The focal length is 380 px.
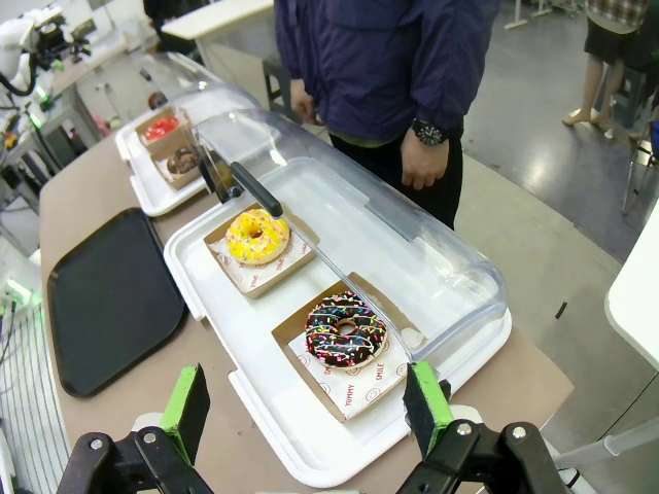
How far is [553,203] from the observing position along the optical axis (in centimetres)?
141.4

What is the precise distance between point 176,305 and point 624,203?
1758mm

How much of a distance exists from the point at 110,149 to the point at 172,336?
676 millimetres

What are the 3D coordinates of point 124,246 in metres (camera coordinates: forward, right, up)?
(0.637, -0.374, 0.023)

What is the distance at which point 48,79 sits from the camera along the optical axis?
1.50 meters

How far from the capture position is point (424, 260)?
0.47 metres

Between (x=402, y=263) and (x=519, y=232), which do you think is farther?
(x=519, y=232)

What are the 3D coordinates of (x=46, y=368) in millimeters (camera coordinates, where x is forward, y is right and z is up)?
(751, -712, -283)

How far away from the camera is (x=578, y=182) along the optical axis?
4.670 ft

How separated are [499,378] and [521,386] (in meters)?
0.03

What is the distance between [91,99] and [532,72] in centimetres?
275.4

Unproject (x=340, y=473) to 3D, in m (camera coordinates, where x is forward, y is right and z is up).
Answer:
(0.338, 0.017, -0.218)

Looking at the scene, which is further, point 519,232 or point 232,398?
point 519,232

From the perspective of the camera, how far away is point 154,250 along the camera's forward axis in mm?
613

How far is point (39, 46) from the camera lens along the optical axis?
1477mm

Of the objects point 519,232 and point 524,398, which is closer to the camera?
point 524,398

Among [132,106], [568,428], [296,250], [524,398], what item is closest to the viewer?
[524,398]

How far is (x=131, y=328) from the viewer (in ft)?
1.72

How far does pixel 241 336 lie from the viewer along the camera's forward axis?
47.2 cm

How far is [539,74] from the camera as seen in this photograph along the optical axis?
6.624 ft

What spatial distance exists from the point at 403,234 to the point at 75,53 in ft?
7.54

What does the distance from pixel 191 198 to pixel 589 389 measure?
1258mm

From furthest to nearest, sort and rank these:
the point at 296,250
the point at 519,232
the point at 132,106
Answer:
the point at 132,106 > the point at 519,232 > the point at 296,250
